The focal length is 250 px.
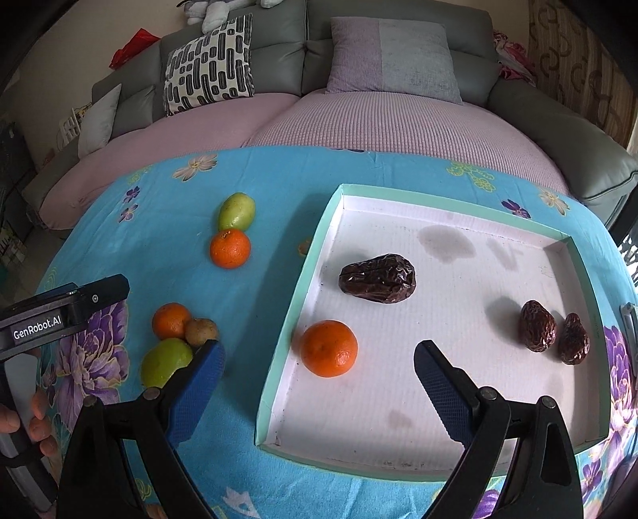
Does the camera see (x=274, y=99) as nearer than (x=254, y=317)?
No

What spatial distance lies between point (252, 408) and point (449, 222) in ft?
0.795

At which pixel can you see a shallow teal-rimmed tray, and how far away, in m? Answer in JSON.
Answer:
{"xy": [319, 255], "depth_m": 0.194}

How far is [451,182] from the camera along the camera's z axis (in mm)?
267

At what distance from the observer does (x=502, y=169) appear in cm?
31.6

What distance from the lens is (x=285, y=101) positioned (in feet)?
2.210

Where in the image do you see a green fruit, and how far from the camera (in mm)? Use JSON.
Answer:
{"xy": [165, 361], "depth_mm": 137}

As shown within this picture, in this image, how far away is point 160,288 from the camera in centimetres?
20.8

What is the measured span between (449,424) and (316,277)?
14.3cm

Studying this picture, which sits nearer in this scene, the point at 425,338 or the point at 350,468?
the point at 350,468

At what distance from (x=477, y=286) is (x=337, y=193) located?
153 millimetres

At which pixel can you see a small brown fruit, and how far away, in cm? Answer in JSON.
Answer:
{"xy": [200, 330], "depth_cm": 16.2}

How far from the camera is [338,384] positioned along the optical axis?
0.487 feet

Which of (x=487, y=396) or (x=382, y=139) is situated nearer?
(x=487, y=396)

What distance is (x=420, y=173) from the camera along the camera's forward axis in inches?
11.00

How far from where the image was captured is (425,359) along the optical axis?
0.314 feet

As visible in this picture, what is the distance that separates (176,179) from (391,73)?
0.610m

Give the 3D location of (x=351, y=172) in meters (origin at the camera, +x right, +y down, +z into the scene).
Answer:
(0.043, -0.128, 0.287)

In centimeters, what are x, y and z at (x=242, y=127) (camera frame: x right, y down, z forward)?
(-18.3, -35.7, 49.5)

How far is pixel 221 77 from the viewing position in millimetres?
578

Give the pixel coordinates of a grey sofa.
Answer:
(412,9)
